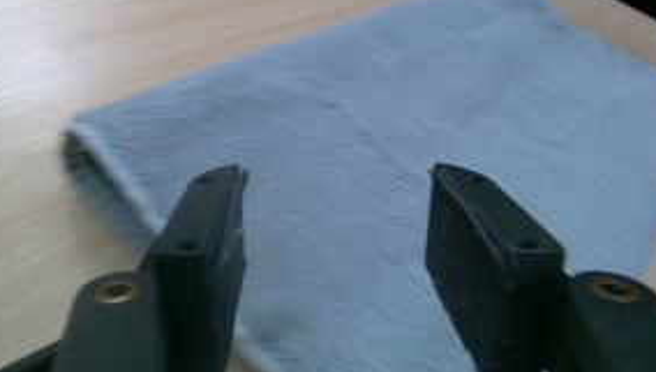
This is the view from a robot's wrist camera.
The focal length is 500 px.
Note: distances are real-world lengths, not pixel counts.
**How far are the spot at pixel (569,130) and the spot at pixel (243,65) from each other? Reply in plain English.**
Roughly 20.6 cm in a straight line.

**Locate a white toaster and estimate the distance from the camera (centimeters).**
I don't see the white toaster anywhere in the frame.

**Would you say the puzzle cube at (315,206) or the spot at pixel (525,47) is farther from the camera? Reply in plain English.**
I don't see any puzzle cube in this image.

